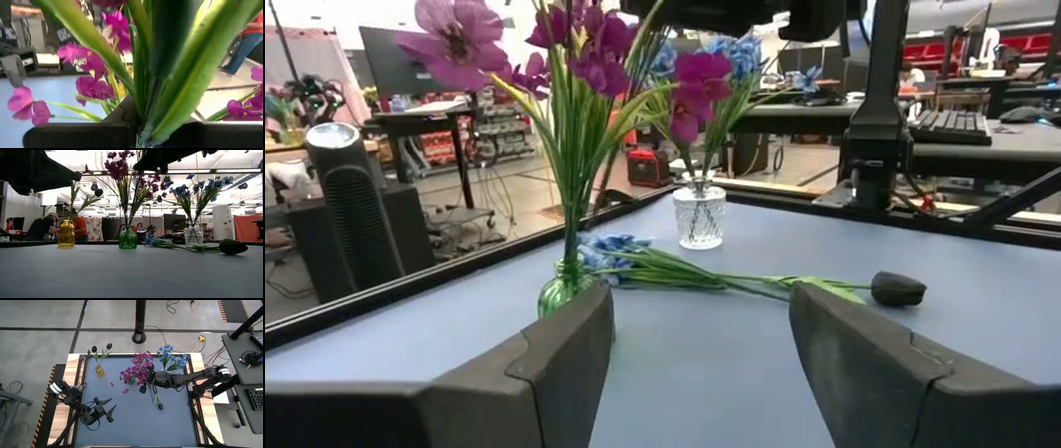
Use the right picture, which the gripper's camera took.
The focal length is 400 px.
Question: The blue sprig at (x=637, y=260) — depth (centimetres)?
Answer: 46.9 centimetres

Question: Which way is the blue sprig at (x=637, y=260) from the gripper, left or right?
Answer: left

